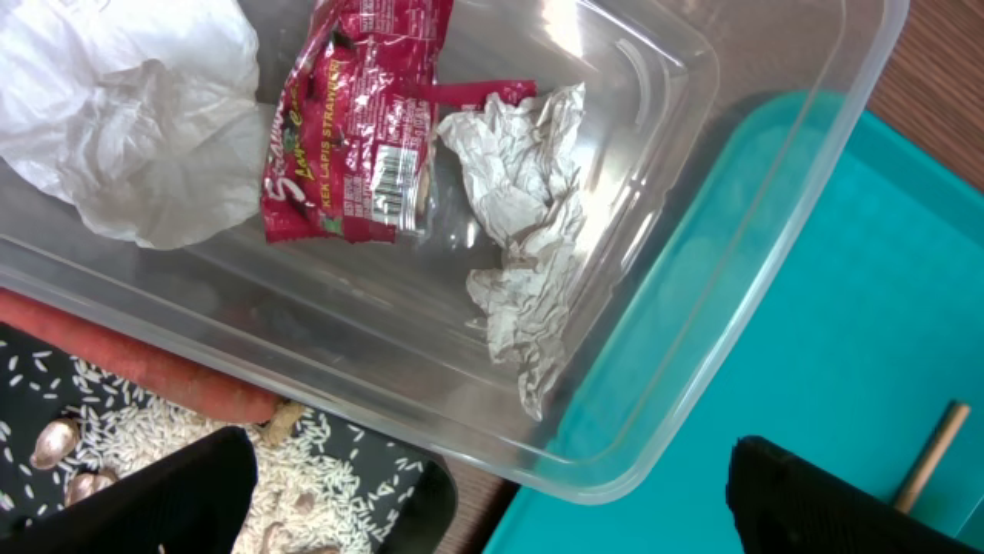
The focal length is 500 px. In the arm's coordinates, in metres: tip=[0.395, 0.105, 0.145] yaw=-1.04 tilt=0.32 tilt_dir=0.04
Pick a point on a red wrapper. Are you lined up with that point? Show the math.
Red wrapper: pixel (360, 99)
Going straight down, the gripper lands at: (444, 296)
Error right in the picture ≈ -0.033 m
Error up in the picture ≈ 0.084 m
Picture right, in the arm's axes = (cos(yaw), sin(yaw)) = (cos(-1.04), sin(-1.04)) = (0.506, -0.862)
Picture up, in the arm's axes = (-sin(yaw), cos(yaw)) = (0.862, 0.506)
Move = error right × picture right + error up × picture up = -0.033 × (0.506, -0.862) + 0.084 × (0.862, 0.506) = (0.056, 0.071) m
New position = tip + move = (0.395, 0.105) + (0.056, 0.071) = (0.451, 0.176) m
Length of the move = √(0.056² + 0.071²) = 0.090 m
Lined up (within 0.02 m)? 0.090 ≥ 0.02, so no
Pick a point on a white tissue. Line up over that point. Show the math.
White tissue: pixel (511, 143)
Going straight down, the gripper lands at: (444, 296)
Error right in the picture ≈ 0.027 m
Error up in the picture ≈ 0.069 m
Picture right, in the arm's axes = (cos(yaw), sin(yaw)) = (cos(-1.04), sin(-1.04)) = (0.506, -0.862)
Picture up, in the arm's axes = (-sin(yaw), cos(yaw)) = (0.862, 0.506)
Move = error right × picture right + error up × picture up = 0.027 × (0.506, -0.862) + 0.069 × (0.862, 0.506) = (0.073, 0.012) m
New position = tip + move = (0.395, 0.105) + (0.073, 0.012) = (0.468, 0.117) m
Length of the move = √(0.073² + 0.012²) = 0.074 m
Lined up before the move (within 0.02 m)? 0.074 ≥ 0.02, so no
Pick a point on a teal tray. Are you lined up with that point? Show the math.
Teal tray: pixel (855, 356)
Going straight down, the gripper lands at: (444, 296)
Error right in the picture ≈ 0.233 m
Error up in the picture ≈ -0.042 m
Picture right, in the arm's axes = (cos(yaw), sin(yaw)) = (cos(-1.04), sin(-1.04)) = (0.506, -0.862)
Picture up, in the arm's axes = (-sin(yaw), cos(yaw)) = (0.862, 0.506)
Move = error right × picture right + error up × picture up = 0.233 × (0.506, -0.862) + (-0.042) × (0.862, 0.506) = (0.082, -0.222) m
New position = tip + move = (0.395, 0.105) + (0.082, -0.222) = (0.477, -0.117) m
Length of the move = √(0.082² + (-0.222)²) = 0.237 m
Lined up (within 0.02 m)? 0.237 ≥ 0.02, so no
